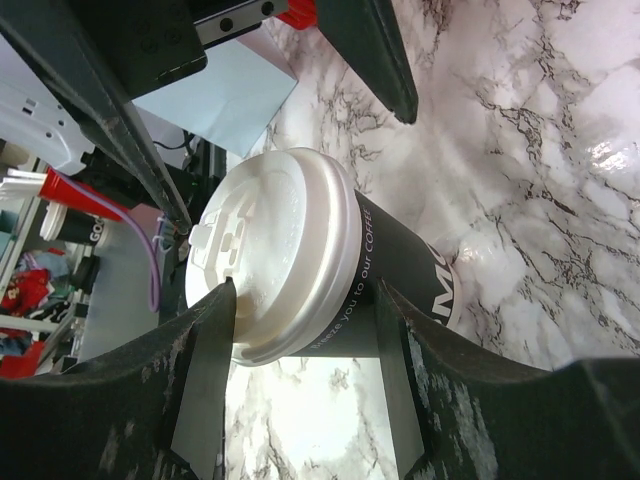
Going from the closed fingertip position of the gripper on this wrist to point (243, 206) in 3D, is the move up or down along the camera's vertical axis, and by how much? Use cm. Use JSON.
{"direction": "up", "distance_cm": 3.5}

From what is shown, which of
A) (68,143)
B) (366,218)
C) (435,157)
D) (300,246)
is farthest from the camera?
(68,143)

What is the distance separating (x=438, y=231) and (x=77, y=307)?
2.770 ft

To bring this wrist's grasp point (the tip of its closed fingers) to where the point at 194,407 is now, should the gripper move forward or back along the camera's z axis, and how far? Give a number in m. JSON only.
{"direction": "back", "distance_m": 0.052}

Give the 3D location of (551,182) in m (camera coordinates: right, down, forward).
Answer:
(0.113, -0.029, 0.192)

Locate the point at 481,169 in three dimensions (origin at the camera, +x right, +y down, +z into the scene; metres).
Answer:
(0.091, -0.042, 0.224)

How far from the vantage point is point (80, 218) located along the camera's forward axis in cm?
88.2

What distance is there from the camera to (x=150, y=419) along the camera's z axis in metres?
0.07

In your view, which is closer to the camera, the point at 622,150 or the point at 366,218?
the point at 366,218

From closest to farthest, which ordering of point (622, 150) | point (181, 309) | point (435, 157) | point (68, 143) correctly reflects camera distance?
1. point (622, 150)
2. point (435, 157)
3. point (68, 143)
4. point (181, 309)

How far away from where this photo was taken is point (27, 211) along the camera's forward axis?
206.2 centimetres

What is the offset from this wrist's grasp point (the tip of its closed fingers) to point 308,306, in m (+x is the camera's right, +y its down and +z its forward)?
(0.001, 0.001, -0.020)

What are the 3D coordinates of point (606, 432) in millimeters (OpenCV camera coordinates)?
(25, 16, 34)

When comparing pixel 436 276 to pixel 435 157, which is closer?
pixel 436 276

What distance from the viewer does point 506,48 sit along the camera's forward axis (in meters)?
0.24

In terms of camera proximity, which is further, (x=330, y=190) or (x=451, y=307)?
(x=451, y=307)

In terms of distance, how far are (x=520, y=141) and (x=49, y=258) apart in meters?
2.41

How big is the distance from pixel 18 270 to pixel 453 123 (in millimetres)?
2362

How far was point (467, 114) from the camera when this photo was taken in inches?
9.58

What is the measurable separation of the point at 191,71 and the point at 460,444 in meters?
0.17

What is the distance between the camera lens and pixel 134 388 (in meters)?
0.07

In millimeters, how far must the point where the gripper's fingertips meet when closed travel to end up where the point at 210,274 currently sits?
46

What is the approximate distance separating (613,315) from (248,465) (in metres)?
0.26

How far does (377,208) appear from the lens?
0.552ft

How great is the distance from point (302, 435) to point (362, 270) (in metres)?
0.17

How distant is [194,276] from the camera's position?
0.17m

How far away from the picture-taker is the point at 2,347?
1925 millimetres
